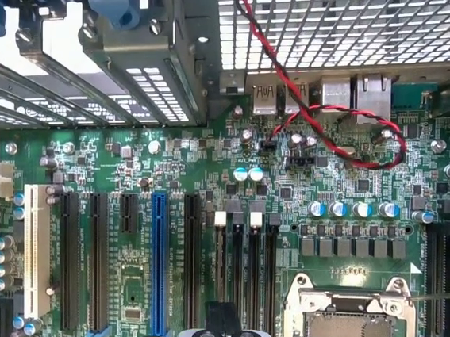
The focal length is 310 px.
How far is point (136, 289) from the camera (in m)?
0.206
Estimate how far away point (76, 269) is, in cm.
20.7
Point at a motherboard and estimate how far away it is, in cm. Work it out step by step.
Location: (135, 226)
Edges: (1, 232), (426, 231)
Size in the image = √((426 - 1)² + (232 - 231)²) = 425 px
Actual size ≈ 27.4 cm
Depth = focal length · actual size / size in the image = 310 · 27.4 / 425 = 20.0 cm
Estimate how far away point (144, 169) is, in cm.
20.4
